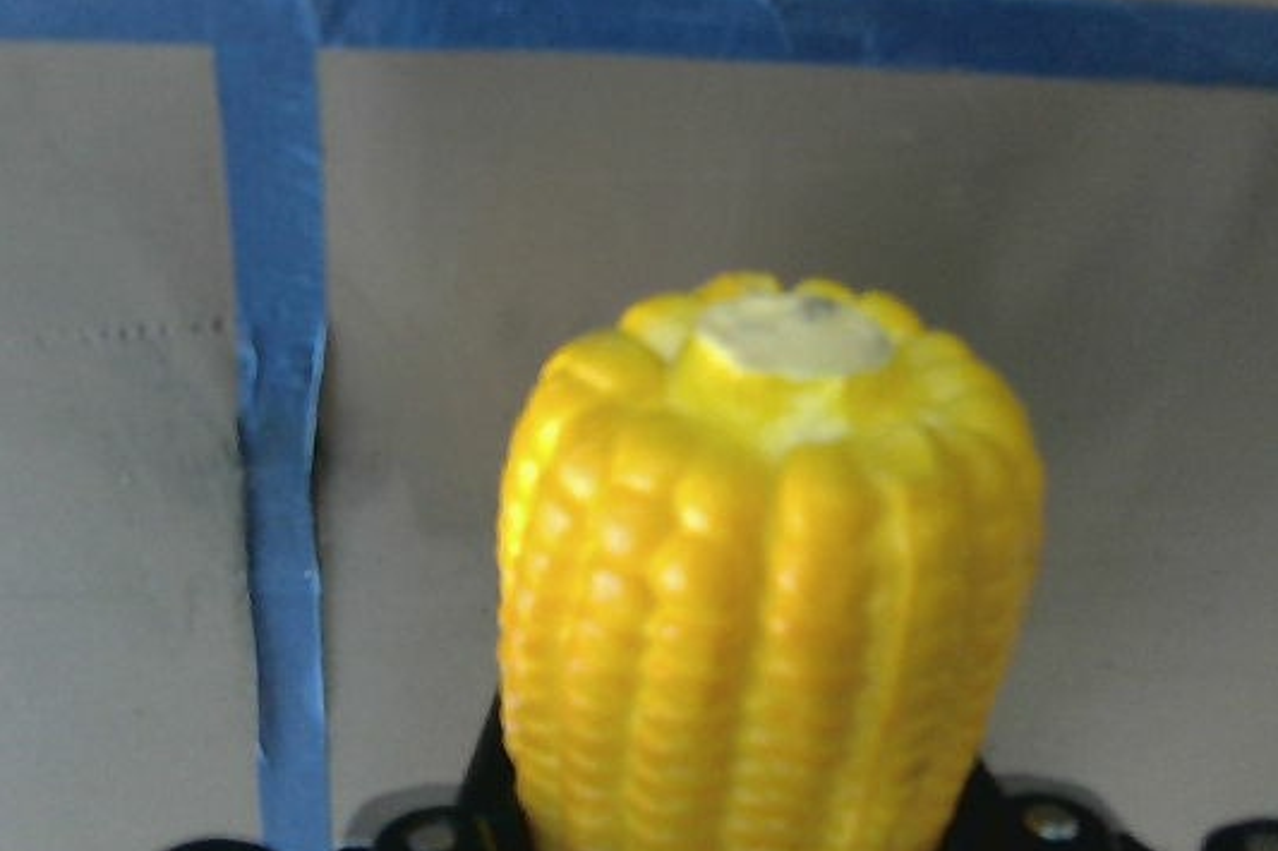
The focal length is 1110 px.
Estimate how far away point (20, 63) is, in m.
0.111
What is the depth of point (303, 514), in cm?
14.3
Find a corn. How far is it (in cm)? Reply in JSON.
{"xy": [773, 490], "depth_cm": 8.4}
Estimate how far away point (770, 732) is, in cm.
8.9
